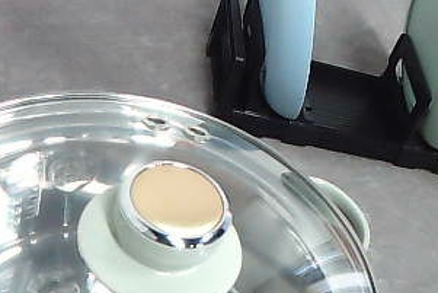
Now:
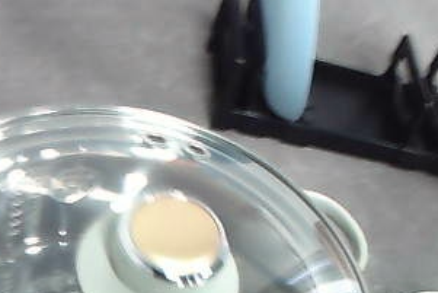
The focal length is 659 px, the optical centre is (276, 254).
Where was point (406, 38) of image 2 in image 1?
[404, 37]
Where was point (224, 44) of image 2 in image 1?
[223, 45]
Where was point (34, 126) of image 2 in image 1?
[36, 110]
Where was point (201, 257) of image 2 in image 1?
[203, 223]
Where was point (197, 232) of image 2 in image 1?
[198, 198]
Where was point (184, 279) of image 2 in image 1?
[186, 242]
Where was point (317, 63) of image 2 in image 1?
[317, 64]
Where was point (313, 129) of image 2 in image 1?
[313, 127]
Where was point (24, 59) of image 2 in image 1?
[24, 62]
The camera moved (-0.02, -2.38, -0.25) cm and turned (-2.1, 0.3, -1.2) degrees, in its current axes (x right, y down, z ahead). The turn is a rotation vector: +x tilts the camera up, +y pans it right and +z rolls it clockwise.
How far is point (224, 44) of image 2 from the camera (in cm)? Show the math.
Same point in image 1: (223, 45)
Lens distortion: small
Without the rotation = (223, 45) rotated by (2.1, -0.3, 1.2) degrees = (224, 17)
Parallax in y = 17 - 44 = -27 px
Pixels from centre = 17 - 254 = -237 px
Depth = (focal length * move down - pixels from centre * move ahead) / parallax = (659 * (-2.38) - (-237) * (-0.25)) / (-27) = (-1568.42 - 59.25) / (-27) = -1627.67 / (-27) = 60.3 cm
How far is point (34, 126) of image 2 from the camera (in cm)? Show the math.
Same point in image 1: (36, 110)
Lens distortion: small
Without the rotation = (36, 110) rotated by (2.1, -0.3, 1.2) degrees = (33, 79)
Parallax in y = 79 - 126 = -47 px
Pixels from centre = 79 - 254 = -175 px
Depth = (focal length * move down - pixels from centre * move ahead) / parallax = (659 * (-2.38) - (-175) * (-0.25)) / (-47) = (-1568.42 - 43.75) / (-47) = -1612.17 / (-47) = 34.3 cm
